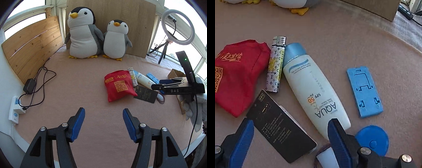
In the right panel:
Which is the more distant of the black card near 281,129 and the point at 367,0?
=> The more distant is the point at 367,0.
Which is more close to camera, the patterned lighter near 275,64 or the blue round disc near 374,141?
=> Looks like the blue round disc.
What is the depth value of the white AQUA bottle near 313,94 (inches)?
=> Roughly 7.1 in.
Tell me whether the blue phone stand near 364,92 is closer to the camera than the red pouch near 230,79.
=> no
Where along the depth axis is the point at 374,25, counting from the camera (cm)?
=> Approximately 27.8 cm.
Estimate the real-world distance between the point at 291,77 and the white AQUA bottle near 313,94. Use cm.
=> Looks like 3.8 cm.
